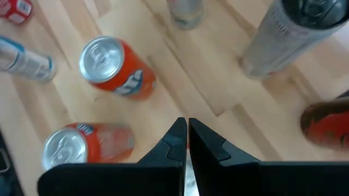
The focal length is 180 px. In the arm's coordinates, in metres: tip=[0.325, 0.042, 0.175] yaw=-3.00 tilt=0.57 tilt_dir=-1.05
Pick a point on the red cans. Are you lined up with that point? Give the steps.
Red cans: at (113, 144)
Where the gripper would land: (206, 126)
Error right in the image ≈ -0.113 m
Error up in the image ≈ -0.025 m
Image right, in the arm's axes = (cos(yaw), sin(yaw)) = (cos(-3.00), sin(-3.00)) = (-0.990, -0.141)
Image up, in the arm's axes = (-sin(yaw), cos(yaw)) = (0.141, -0.990)
Move = error right × image right + error up × image up = -0.113 × (-0.990, -0.141) + (-0.025) × (0.141, -0.990) = (0.108, 0.041) m
New position = tip + move = (0.325, 0.042) + (0.108, 0.041) = (0.433, 0.083) m
Distance to move = √(0.108² + 0.041²) = 0.116 m
Lined up (within 0.02 m)? 0.116 ≥ 0.02, so no
